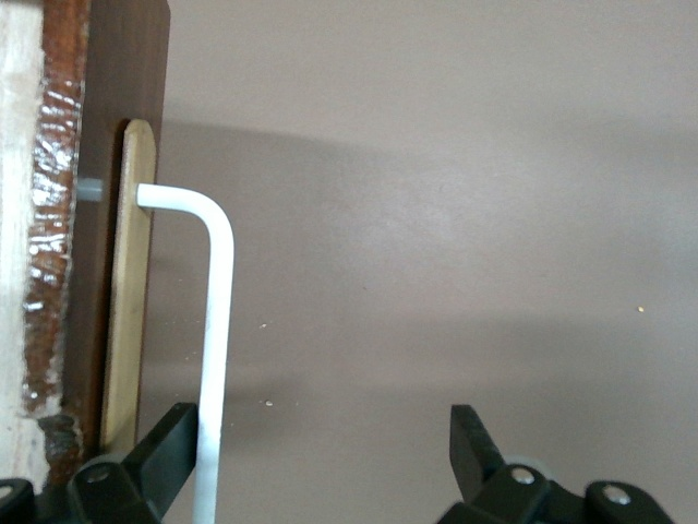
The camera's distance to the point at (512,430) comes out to 33 cm.
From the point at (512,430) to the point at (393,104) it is 27 cm.
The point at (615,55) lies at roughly 35 cm from the camera.
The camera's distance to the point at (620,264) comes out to 35 cm.
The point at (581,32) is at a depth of 34 cm.
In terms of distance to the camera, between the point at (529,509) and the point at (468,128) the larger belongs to the point at (468,128).
